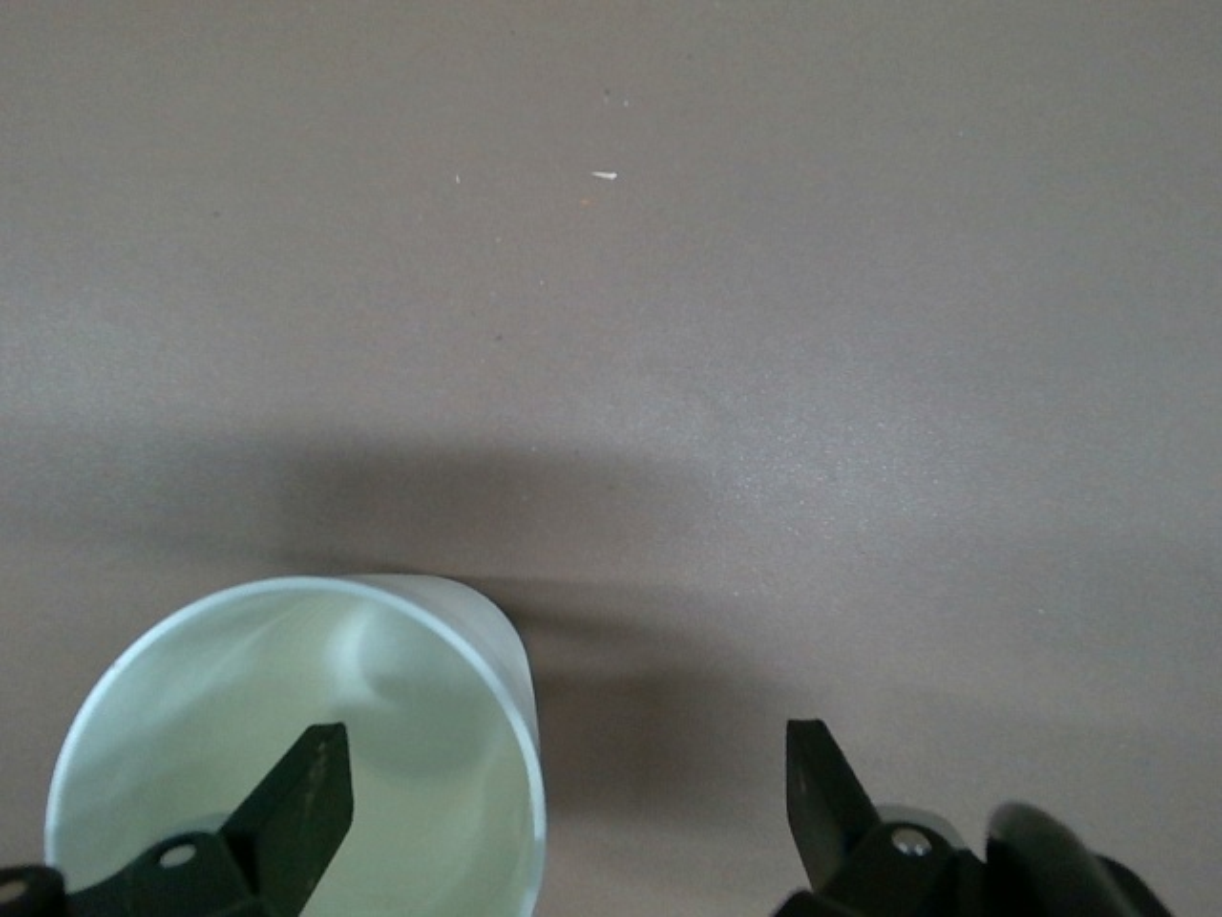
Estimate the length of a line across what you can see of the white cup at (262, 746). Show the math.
Physical size ≈ 7.1 cm
Edge pixels: (63, 746), (537, 746)
Size in pixels = 537 - 63 = 474 px
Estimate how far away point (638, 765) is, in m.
0.188
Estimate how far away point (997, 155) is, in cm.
19.2
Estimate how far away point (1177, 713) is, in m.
0.188
